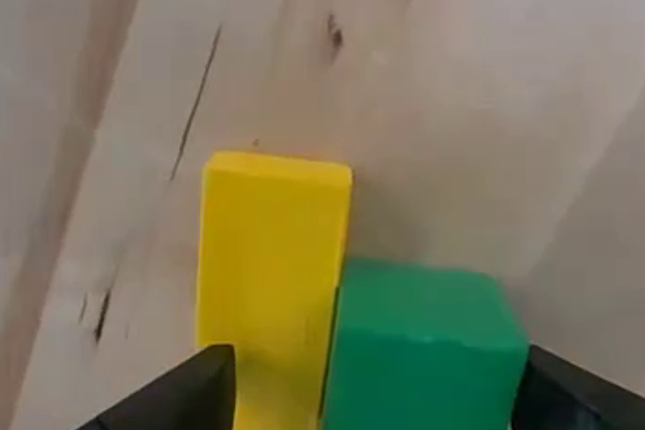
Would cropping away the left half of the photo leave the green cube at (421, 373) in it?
yes
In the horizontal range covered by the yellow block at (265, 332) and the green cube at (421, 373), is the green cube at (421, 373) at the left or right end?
right
